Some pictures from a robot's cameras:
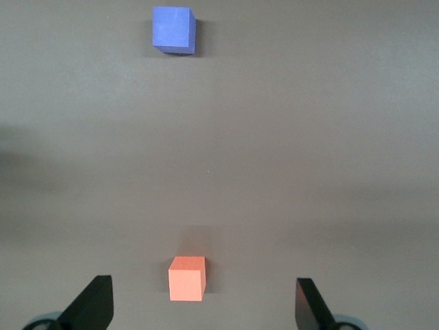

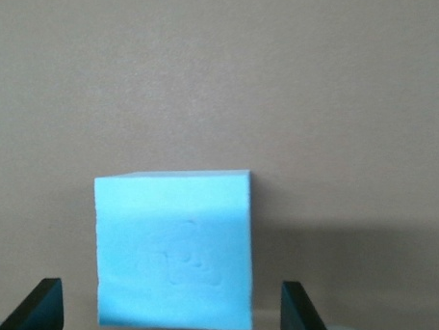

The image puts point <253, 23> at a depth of 196 millimetres.
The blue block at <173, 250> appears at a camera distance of 144 millimetres.
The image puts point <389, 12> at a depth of 191 millimetres.
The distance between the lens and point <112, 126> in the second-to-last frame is 598 millimetres.
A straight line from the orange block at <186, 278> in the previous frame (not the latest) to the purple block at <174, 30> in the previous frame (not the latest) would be 435 millimetres long.
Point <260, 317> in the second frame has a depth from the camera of 197 millimetres.
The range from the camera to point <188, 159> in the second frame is 199 millimetres.
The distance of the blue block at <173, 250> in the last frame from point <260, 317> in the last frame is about 81 millimetres.
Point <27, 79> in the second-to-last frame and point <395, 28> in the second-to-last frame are 673 millimetres apart.
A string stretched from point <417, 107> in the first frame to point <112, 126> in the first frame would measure 563 millimetres.
